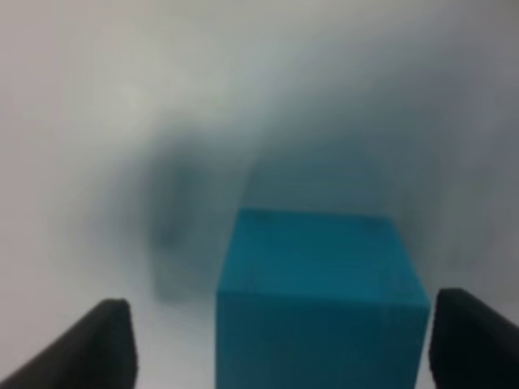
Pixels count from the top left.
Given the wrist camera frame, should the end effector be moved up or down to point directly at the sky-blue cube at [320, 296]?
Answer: up
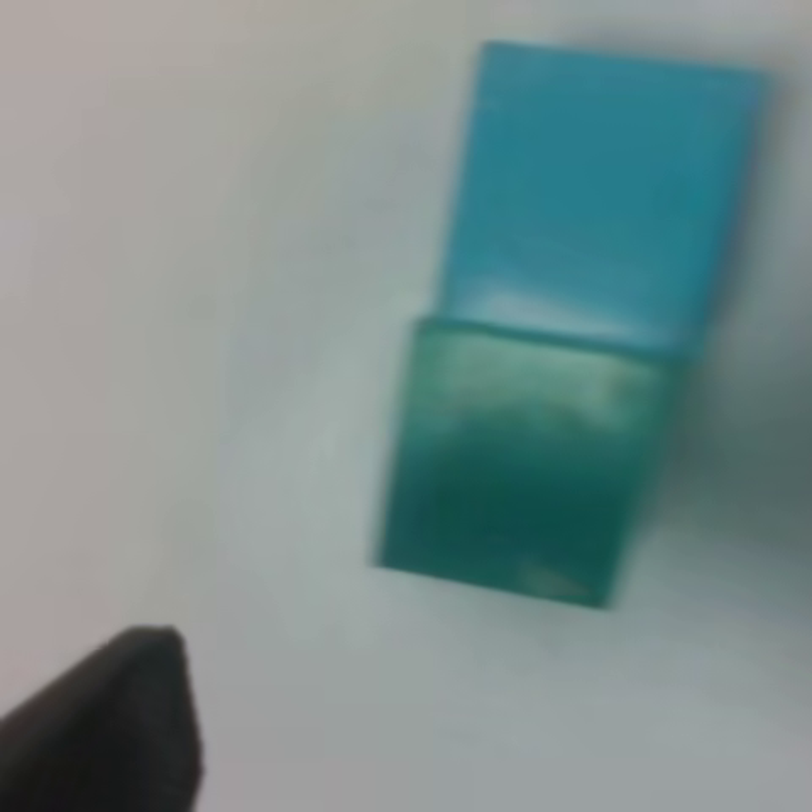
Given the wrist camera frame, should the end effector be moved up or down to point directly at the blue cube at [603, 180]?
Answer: up
